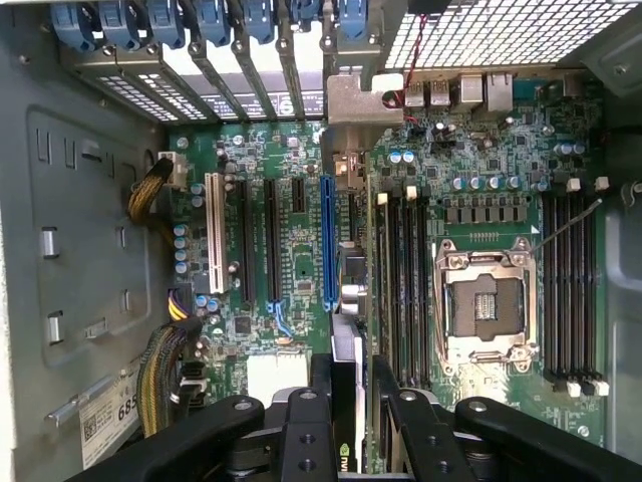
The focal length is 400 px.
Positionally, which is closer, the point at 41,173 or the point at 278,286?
the point at 41,173

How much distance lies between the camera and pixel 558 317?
0.958 ft

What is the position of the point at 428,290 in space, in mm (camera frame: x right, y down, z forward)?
(79, 34, 292)

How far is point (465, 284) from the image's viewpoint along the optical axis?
29.1 cm

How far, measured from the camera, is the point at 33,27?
166 mm

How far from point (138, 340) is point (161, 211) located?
0.09 meters

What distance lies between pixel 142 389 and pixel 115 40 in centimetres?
17.4

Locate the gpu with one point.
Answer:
(351, 252)

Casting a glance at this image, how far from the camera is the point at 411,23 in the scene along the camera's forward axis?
0.20 metres

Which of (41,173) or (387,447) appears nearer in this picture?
(387,447)

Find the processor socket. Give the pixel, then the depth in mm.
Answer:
(482, 302), 293 mm

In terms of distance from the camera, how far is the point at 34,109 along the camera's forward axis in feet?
0.55

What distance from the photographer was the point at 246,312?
11.62 inches

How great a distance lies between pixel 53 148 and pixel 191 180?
0.11 meters

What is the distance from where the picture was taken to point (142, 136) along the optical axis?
0.867 ft

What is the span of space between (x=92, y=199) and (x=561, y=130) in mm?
313

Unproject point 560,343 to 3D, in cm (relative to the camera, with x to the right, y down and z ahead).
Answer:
(17.7, 7.3, 29.1)

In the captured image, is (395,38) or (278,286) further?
(278,286)

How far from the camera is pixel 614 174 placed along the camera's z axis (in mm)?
282
